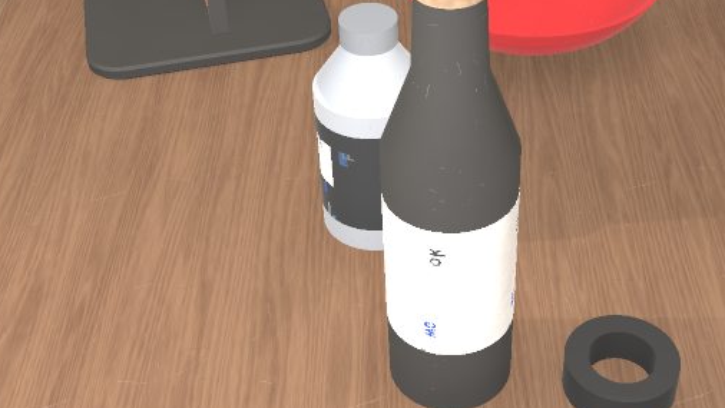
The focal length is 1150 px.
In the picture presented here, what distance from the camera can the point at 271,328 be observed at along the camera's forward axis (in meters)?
0.60

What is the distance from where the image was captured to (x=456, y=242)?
1.571ft

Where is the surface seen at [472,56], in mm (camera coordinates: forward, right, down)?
(438, 42, -57)

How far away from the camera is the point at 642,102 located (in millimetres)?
729

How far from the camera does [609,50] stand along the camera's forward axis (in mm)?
775

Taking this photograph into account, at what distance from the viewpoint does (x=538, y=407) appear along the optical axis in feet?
1.81

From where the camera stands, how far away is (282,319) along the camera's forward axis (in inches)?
23.68

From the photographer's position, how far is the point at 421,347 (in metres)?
0.53

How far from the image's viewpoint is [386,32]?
566 mm

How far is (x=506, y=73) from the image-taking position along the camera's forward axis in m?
0.76
